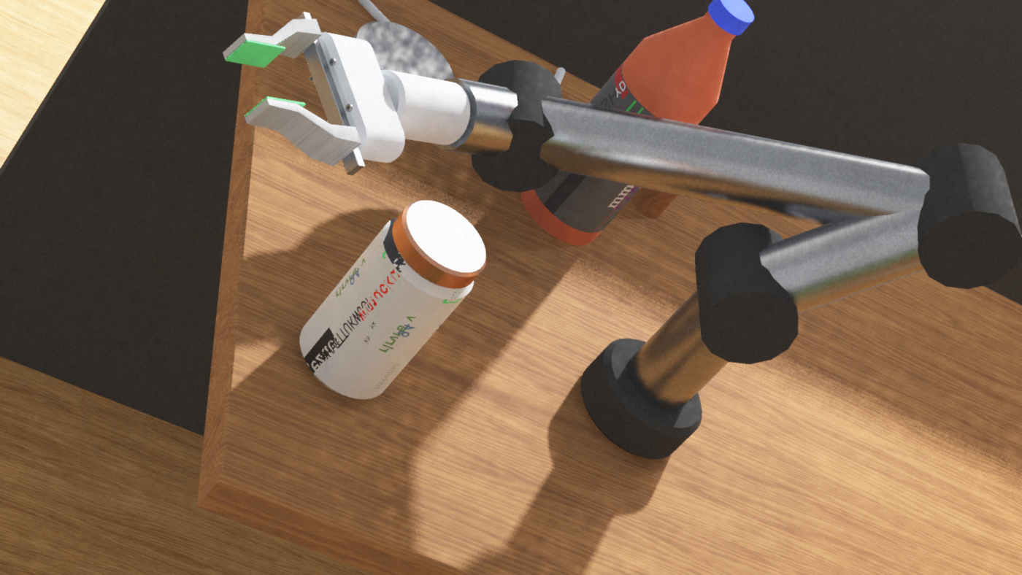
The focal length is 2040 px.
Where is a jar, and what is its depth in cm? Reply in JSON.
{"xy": [393, 299], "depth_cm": 119.4}
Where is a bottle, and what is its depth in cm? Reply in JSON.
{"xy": [650, 87], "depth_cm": 142.0}
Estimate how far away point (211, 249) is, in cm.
217.3
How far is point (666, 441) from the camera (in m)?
1.371
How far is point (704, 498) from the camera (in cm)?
139.7
